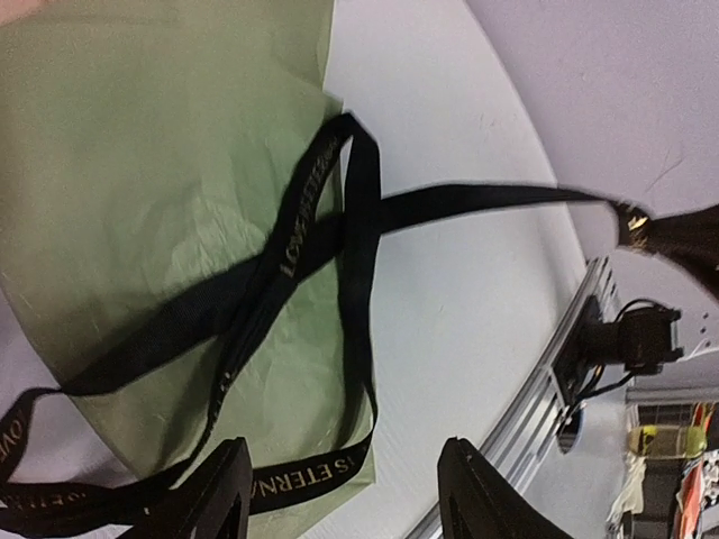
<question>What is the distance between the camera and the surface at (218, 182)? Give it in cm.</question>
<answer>17.3</answer>
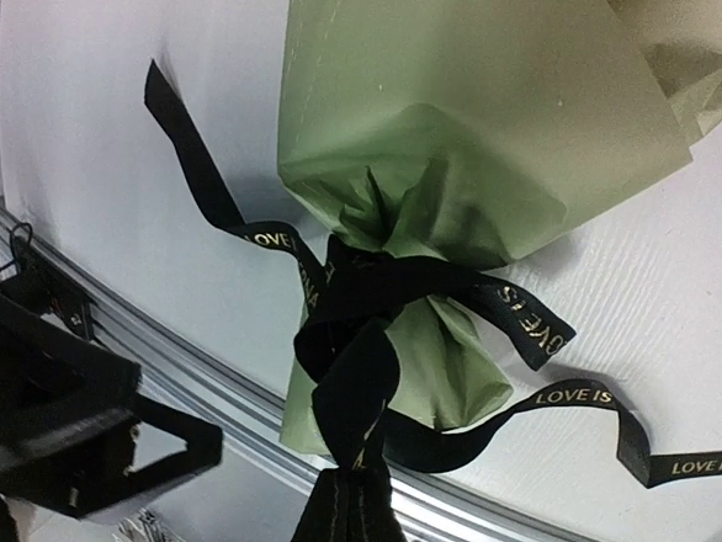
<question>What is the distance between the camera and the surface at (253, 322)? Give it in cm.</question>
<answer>32.1</answer>
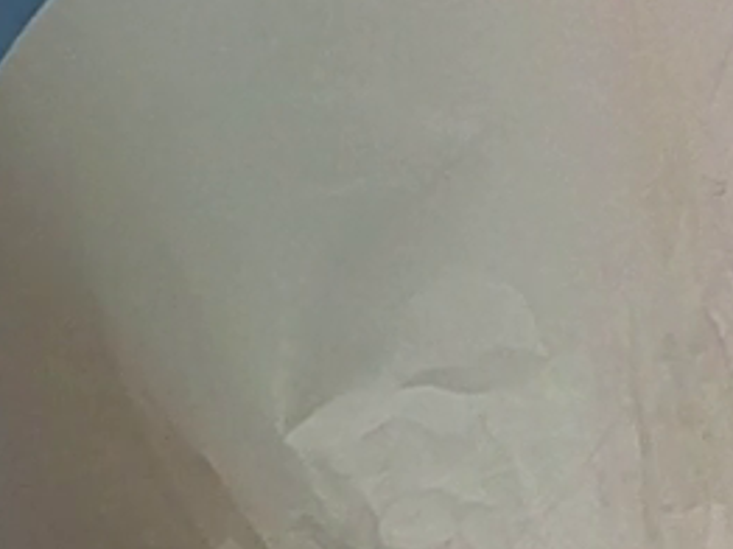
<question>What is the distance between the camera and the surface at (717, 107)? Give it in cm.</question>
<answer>21.4</answer>
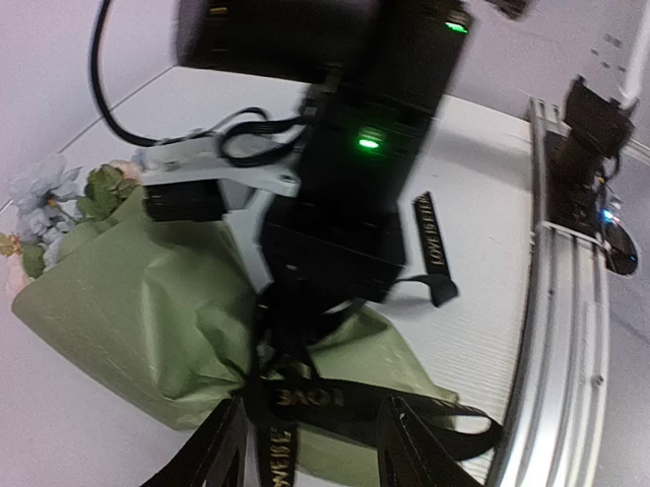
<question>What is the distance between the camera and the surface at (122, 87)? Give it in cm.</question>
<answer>59.2</answer>
